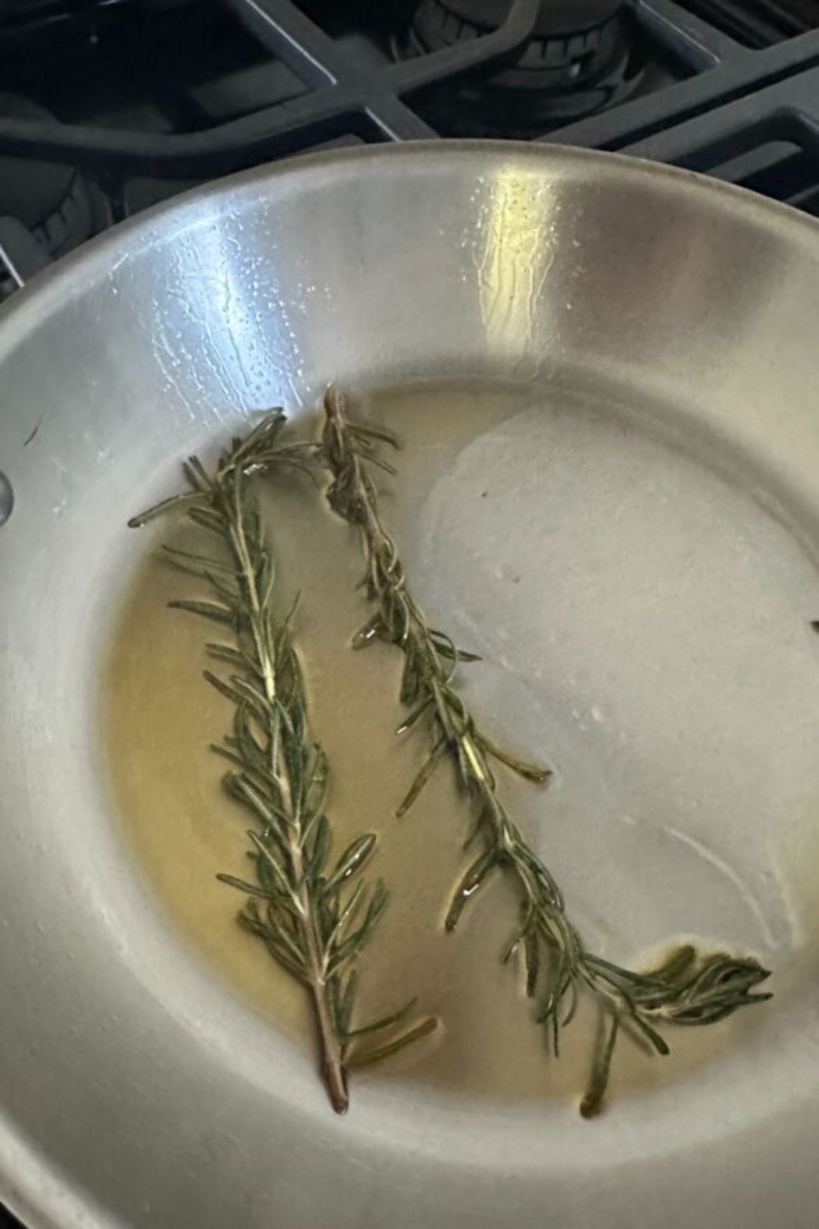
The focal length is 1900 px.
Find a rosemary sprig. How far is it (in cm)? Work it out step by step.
Position in the image: (495, 824)
Opposite edges: (328, 395), (662, 1052)
Span in the image = √((662 - 328)² + (1052 - 395)²) = 737 px
Actual span ≈ 13.0 cm
Depth = focal length · actual span / span in the image = 1900 · 13.0 / 737 = 33.5 cm
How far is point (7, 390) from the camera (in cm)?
36.2
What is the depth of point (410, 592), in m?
0.371
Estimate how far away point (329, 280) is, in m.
0.407
